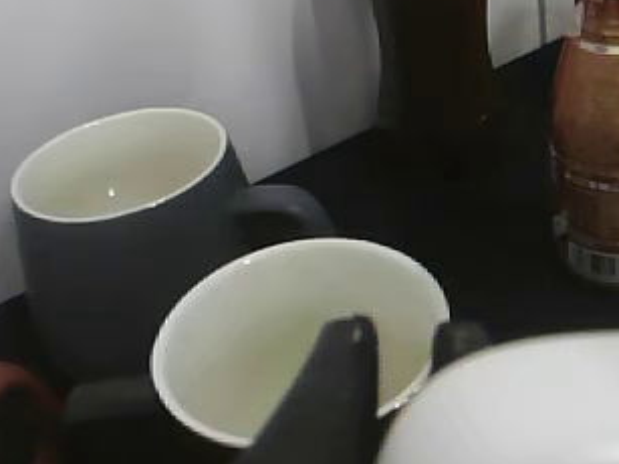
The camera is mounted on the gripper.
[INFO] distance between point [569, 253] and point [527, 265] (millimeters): 21
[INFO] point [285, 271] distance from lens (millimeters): 299
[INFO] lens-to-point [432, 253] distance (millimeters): 418
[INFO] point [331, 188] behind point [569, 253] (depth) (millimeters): 91
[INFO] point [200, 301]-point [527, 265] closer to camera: point [200, 301]
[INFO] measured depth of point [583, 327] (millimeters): 365
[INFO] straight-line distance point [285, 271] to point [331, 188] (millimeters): 180
